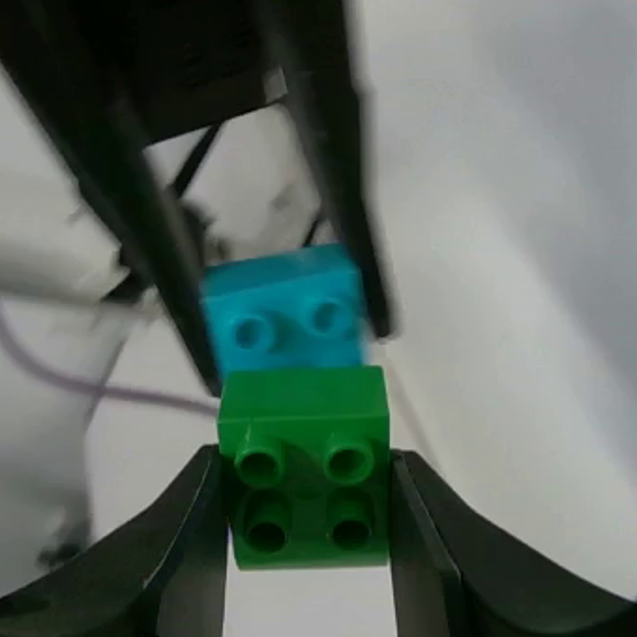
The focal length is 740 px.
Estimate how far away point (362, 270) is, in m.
0.16
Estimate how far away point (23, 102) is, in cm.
14.1
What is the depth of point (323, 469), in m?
0.14
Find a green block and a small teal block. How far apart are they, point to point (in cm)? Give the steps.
Green block: at (304, 433), depth: about 13.2 cm
Small teal block: at (280, 310), depth: about 15.2 cm
Difference in the image plane: about 2.4 cm
Depth difference = 15.2 - 13.2 = 2.0 cm
Distance = sqrt(difference in the image plane^2 + depth difference^2) = sqrt(2.4^2 + 2.0^2) = 3.1 cm
